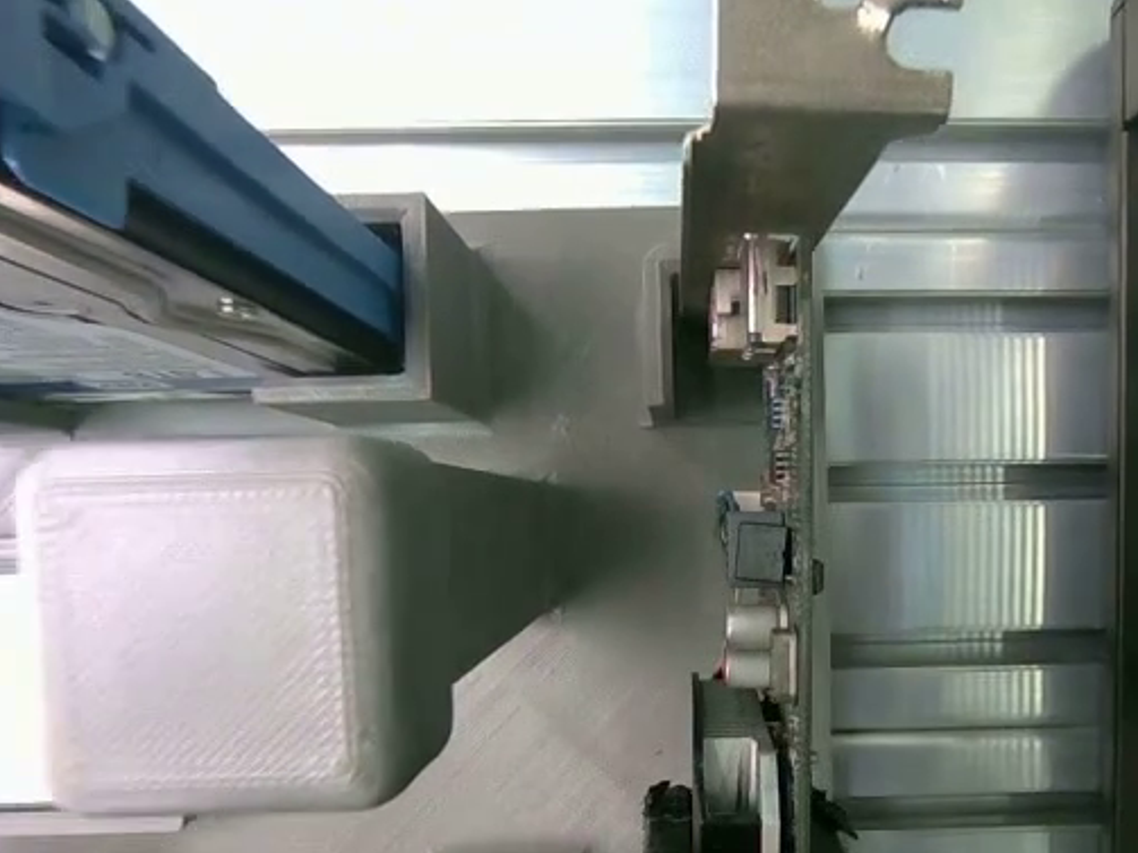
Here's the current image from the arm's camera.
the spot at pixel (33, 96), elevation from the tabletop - 129 millimeters
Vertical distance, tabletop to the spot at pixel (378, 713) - 141 millimeters
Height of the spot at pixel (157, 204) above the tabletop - 109 millimeters
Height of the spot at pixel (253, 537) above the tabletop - 141 millimeters
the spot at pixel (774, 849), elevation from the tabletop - 94 millimeters
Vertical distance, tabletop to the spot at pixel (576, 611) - 0 millimeters
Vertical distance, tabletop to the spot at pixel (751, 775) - 88 millimeters
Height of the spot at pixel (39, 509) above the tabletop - 139 millimeters
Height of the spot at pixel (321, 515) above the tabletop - 142 millimeters
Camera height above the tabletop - 207 millimeters
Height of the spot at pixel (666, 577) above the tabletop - 0 millimeters
